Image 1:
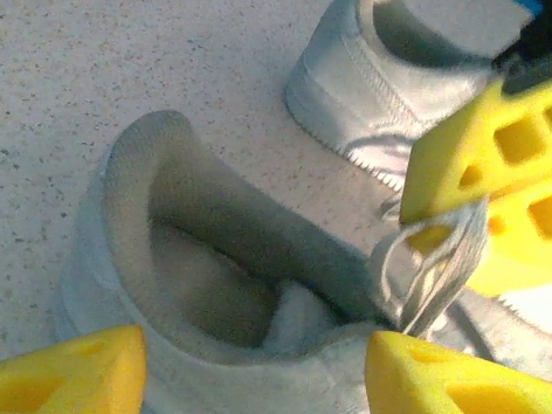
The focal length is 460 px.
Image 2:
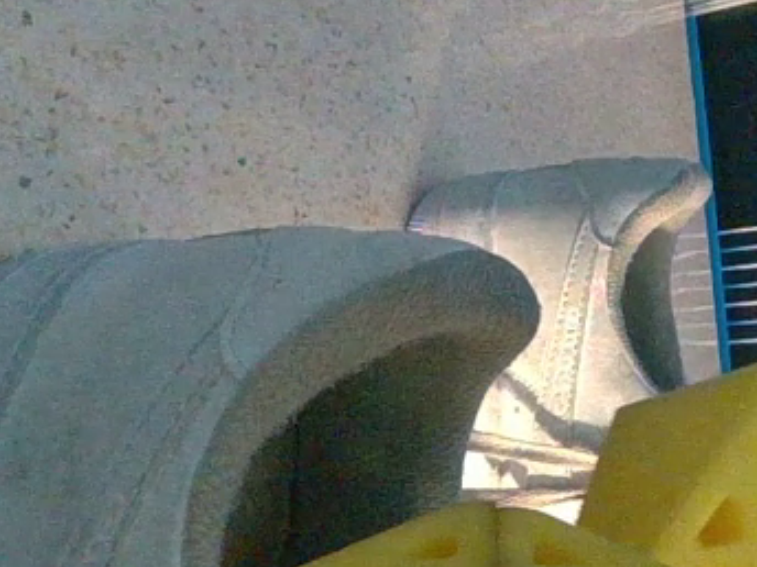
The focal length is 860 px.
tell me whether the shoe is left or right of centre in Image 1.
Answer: Right.
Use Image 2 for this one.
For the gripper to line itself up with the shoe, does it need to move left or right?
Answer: Left.
